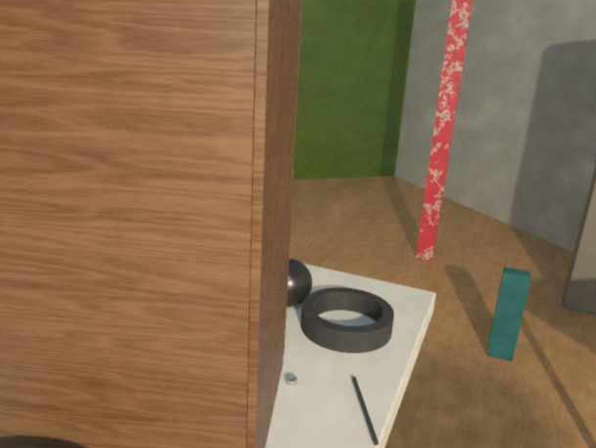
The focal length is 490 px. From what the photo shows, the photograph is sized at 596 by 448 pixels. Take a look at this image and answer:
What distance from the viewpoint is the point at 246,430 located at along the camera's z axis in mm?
295

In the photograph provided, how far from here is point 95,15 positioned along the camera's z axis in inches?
8.91

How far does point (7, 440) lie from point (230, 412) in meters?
0.153

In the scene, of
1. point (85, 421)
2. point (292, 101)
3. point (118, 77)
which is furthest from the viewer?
point (292, 101)

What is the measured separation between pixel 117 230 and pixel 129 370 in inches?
3.46

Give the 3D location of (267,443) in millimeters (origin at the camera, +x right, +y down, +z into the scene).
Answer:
(-23, 166, 367)

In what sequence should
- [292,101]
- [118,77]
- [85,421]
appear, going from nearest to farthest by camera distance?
[118,77] < [85,421] < [292,101]

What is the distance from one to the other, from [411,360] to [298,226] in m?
2.358

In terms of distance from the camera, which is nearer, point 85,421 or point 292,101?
point 85,421

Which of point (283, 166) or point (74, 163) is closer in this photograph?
point (74, 163)

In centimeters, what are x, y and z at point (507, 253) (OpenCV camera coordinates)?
(112.5, 15.7, 260.6)

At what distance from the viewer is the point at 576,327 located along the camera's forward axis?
187.9 centimetres

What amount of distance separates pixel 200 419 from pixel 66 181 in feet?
0.522

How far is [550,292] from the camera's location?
216.9cm

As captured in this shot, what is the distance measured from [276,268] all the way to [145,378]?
0.110 metres

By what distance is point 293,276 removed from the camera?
1.777ft

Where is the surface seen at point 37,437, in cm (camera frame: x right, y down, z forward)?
(-16.8, 13.7, 31.2)

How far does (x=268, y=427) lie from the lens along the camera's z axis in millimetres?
375

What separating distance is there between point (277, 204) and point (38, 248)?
0.141m

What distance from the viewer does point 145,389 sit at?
292mm

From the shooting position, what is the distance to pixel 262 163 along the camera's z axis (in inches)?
9.63

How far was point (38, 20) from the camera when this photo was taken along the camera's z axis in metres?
0.229
